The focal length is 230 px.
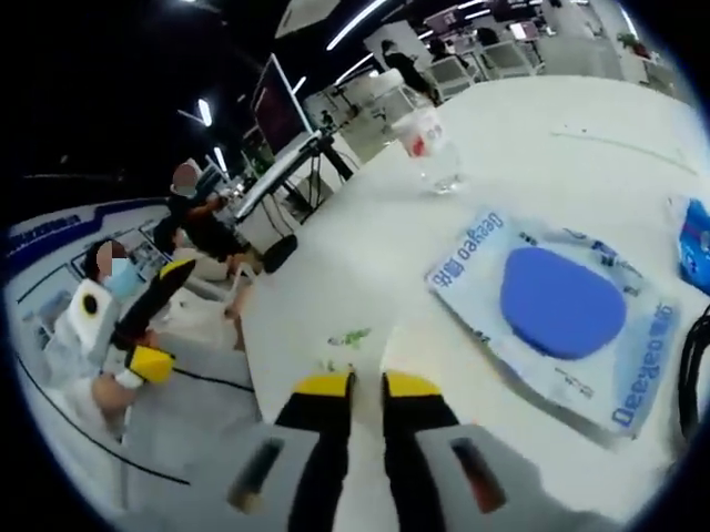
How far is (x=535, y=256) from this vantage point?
0.487 feet

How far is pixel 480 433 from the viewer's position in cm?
5.5

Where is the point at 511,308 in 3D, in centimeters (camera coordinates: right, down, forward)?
(10.3, 2.8, 13.8)

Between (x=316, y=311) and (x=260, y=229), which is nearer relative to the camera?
(x=316, y=311)

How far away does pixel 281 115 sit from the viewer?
474 millimetres

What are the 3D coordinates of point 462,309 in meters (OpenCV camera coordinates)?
(0.073, 0.031, 0.162)

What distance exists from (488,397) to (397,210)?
276 millimetres

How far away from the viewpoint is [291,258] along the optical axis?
0.452 metres

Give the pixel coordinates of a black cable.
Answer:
[693, 355]

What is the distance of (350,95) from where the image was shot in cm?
446.7

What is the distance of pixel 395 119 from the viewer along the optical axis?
23.3cm

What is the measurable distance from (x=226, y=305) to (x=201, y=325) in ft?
0.603

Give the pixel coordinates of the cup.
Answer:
[357,341]

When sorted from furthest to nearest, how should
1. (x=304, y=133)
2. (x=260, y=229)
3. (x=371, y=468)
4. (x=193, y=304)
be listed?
(x=260, y=229), (x=193, y=304), (x=304, y=133), (x=371, y=468)

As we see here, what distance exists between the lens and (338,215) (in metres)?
0.447

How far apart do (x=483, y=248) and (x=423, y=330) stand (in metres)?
0.087

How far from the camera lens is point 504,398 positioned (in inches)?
4.46

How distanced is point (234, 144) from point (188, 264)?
4.722 meters

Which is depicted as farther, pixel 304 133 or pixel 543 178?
pixel 304 133
